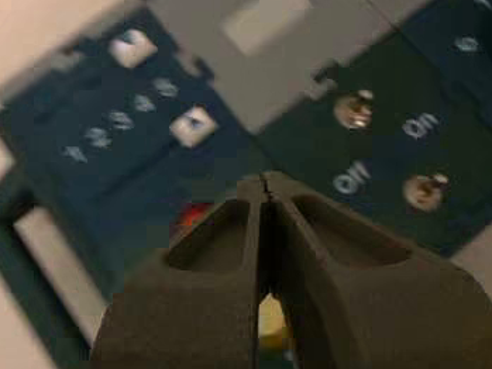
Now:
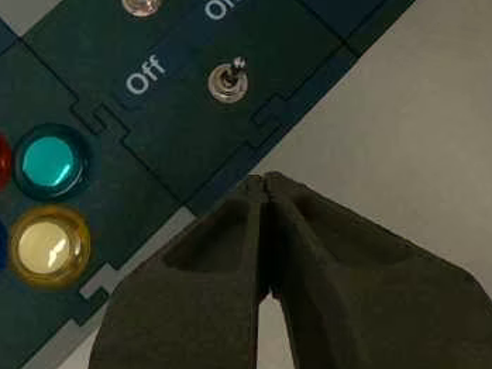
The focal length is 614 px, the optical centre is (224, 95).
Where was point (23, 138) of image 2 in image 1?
hidden
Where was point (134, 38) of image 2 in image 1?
[345, 146]
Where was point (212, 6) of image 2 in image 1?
[410, 125]
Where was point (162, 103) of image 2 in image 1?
[367, 204]
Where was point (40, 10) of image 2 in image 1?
[269, 114]
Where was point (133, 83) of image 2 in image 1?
[341, 184]
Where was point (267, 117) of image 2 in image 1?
[454, 225]
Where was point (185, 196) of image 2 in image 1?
hidden
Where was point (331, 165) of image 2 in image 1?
[490, 270]
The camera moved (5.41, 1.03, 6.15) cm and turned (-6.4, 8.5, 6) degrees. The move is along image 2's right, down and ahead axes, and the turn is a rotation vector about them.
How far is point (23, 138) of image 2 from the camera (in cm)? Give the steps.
In image 1: hidden, so can't triangulate
Depth by eye ≈ 25.0 cm
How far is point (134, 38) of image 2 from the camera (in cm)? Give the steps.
In image 1: (345, 146)
Lens distortion: small
With the camera's turn undone = (345, 146) rotated by (6.4, -8.5, -6) degrees = (253, 69)
Disparity in x = 253 − 134 = 119 px
Pixels from centre = 253 − 224 = 29 px
Depth = (focal length × move right − pixels from centre × move ahead) ÷ disparity = (614 × 5.41 − 29 × 6.15) ÷ 119 = (3321.74 − 178.35) ÷ 119 = 3143.39 ÷ 119 = 26.4 cm
